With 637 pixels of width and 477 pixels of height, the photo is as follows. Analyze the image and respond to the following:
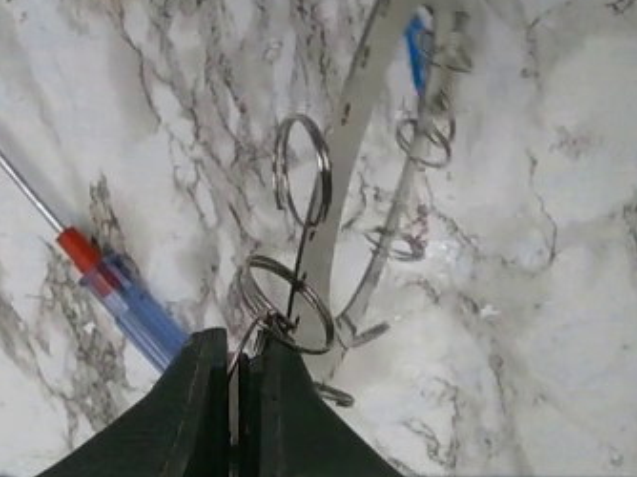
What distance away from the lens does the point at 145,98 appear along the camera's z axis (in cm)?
37.8

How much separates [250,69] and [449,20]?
0.10 metres

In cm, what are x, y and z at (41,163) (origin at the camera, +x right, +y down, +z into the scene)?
(-15.3, -4.1, 40.4)

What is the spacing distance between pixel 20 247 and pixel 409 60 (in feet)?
0.80

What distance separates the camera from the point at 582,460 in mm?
373

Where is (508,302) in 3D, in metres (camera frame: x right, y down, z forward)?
(0.090, 0.031, 0.361)

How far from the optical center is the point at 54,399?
450 mm

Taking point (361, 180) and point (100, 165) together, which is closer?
point (361, 180)

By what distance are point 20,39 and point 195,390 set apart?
337 millimetres

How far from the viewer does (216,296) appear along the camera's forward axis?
1.312 ft

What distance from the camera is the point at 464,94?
0.34m

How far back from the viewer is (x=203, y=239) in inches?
15.45

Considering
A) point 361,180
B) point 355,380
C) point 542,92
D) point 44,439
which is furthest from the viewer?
point 44,439

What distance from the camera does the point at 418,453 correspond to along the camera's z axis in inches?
15.57

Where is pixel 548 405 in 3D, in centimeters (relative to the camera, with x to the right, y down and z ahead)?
(11.2, 8.2, 37.0)

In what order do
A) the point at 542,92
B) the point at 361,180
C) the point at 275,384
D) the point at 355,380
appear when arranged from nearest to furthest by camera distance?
the point at 275,384, the point at 542,92, the point at 361,180, the point at 355,380

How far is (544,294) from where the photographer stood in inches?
13.99

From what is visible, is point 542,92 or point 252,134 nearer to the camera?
point 542,92

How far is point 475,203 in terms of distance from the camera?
0.35 m

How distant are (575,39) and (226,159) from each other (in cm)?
17.0

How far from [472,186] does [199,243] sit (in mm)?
143

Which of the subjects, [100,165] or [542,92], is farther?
[100,165]

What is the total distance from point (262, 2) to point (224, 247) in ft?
0.41
